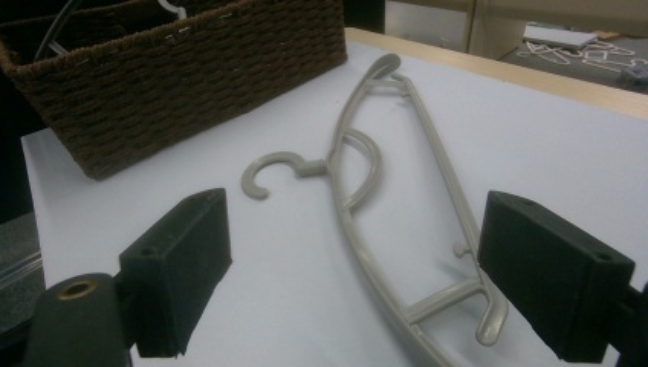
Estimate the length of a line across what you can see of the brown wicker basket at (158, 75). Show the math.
Physical span: about 36.7 cm
Edge pixels: (33, 104), (344, 46)
Apparent span = sqrt((344 - 33)^2 + (104 - 46)^2) = 316 px
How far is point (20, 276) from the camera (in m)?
1.12
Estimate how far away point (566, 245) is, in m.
0.07
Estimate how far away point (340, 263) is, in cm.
23.9
